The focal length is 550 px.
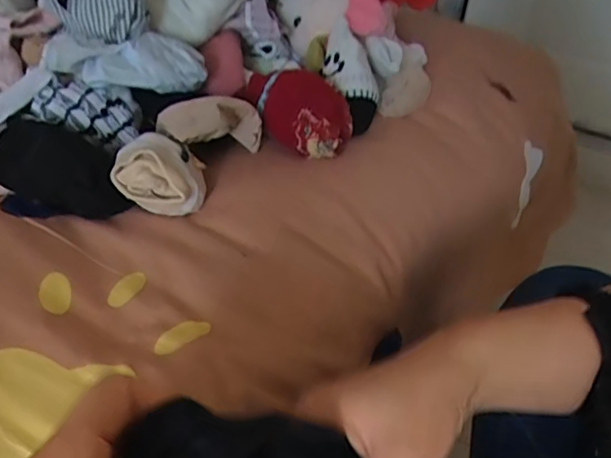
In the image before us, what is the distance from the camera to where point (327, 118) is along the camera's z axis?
1.486 feet

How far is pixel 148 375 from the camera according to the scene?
0.295 m

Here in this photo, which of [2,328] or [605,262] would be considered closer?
[2,328]

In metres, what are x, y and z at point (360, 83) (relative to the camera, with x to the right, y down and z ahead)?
(0.050, -0.132, 0.498)

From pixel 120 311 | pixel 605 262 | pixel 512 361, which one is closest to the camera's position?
pixel 512 361

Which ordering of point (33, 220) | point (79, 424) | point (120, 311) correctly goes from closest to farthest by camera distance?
point (79, 424) → point (120, 311) → point (33, 220)

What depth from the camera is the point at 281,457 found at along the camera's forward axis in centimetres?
22.4

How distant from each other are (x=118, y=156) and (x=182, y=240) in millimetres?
84

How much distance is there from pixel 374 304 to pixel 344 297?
0.93 inches

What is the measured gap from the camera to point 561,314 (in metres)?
0.314

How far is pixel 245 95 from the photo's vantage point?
49.2 cm

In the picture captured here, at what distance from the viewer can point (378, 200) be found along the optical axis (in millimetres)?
457

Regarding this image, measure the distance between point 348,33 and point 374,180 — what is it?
6.09 inches

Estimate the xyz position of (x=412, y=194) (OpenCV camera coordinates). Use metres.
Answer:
(0.094, -0.030, 0.482)

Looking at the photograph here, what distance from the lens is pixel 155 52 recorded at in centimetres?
44.5

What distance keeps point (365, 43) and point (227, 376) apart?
1.209ft

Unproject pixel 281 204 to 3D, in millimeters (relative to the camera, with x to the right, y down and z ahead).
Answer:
(-18, -18, 419)

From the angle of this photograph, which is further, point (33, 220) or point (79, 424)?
point (33, 220)

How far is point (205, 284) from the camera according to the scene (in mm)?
358

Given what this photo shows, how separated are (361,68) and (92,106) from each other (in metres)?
0.235

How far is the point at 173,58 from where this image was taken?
1.486 ft

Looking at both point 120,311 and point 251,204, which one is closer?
point 120,311

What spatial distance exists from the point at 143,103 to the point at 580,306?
0.363 meters
